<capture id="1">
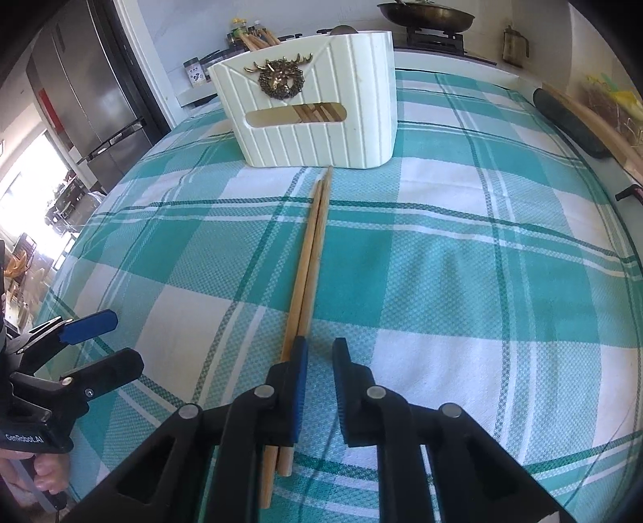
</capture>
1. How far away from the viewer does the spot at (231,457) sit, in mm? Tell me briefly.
Roughly 48 millimetres.
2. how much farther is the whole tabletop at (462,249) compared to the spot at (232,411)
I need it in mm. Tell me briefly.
Just about 77 millimetres.
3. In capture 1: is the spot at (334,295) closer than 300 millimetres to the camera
yes
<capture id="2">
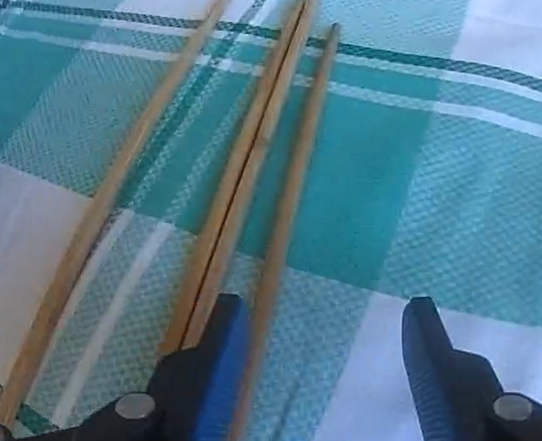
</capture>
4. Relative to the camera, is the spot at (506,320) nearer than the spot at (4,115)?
yes
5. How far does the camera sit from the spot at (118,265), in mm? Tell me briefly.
Around 161 millimetres.
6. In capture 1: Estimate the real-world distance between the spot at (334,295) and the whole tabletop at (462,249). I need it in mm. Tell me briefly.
Approximately 90 millimetres.
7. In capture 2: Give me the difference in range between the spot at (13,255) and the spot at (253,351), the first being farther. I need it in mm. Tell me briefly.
by 33 millimetres
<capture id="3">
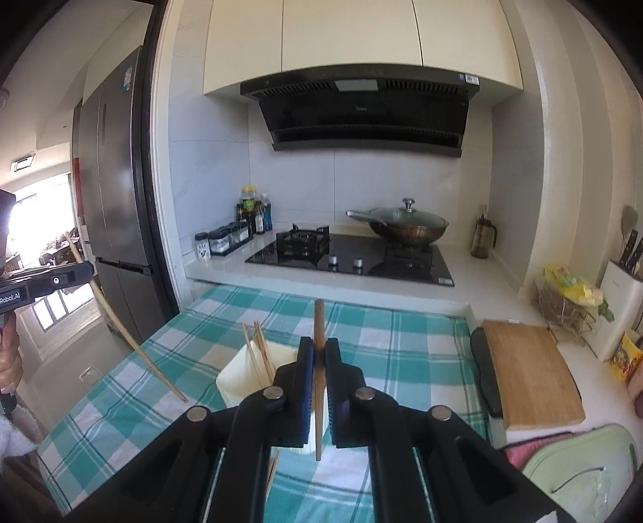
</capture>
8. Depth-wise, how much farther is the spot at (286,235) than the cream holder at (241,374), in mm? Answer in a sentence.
That's about 639 millimetres.
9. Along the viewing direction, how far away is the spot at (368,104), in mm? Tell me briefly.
Roughly 783 millimetres.
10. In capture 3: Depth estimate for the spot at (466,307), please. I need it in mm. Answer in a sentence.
The camera is 608 millimetres from the spot at (466,307).
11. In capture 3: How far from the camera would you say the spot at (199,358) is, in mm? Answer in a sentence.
It's roughly 520 millimetres from the lens.
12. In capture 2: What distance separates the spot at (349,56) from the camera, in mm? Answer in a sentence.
Its depth is about 193 millimetres.
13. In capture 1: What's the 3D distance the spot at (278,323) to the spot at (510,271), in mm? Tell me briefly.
~153 millimetres
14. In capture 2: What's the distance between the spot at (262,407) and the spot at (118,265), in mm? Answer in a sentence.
They're about 64 millimetres apart.
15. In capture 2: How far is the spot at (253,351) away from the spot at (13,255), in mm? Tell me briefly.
Best guess: 98 millimetres.
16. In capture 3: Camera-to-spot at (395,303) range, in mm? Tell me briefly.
Roughly 677 millimetres.
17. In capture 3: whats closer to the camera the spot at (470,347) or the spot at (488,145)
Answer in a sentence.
The spot at (470,347) is closer.
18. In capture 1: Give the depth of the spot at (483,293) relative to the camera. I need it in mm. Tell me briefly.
Maybe 125 millimetres.
